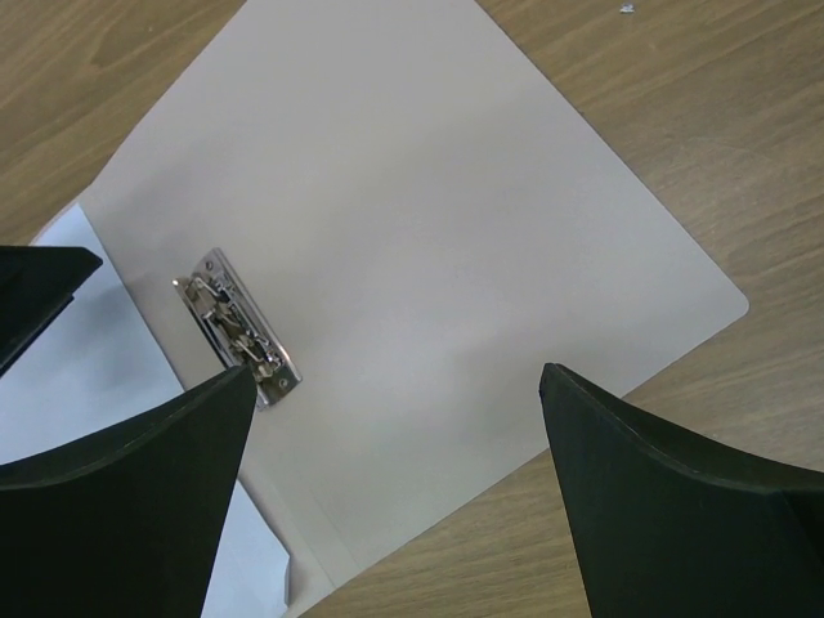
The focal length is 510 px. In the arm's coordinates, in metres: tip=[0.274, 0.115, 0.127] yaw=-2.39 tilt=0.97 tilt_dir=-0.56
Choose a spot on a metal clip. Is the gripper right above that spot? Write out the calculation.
Metal clip: pixel (215, 296)
Spot straight below the gripper: (481, 360)
Error right in the picture ≈ -0.161 m
Error up in the picture ≈ 0.037 m
Picture right, in the arm's axes = (cos(yaw), sin(yaw)) = (cos(-2.39), sin(-2.39)) = (-0.731, -0.683)
Picture up, in the arm's axes = (-sin(yaw), cos(yaw)) = (0.683, -0.731)
Move = error right * picture right + error up * picture up = -0.161 * (-0.731, -0.683) + 0.037 * (0.683, -0.731) = (0.143, 0.083) m
New position = tip + move = (0.274, 0.115) + (0.143, 0.083) = (0.417, 0.198) m
Length of the move = sqrt(0.143^2 + 0.083^2) = 0.165 m
Lined up (within 0.02 m)? 0.165 >= 0.02, so no
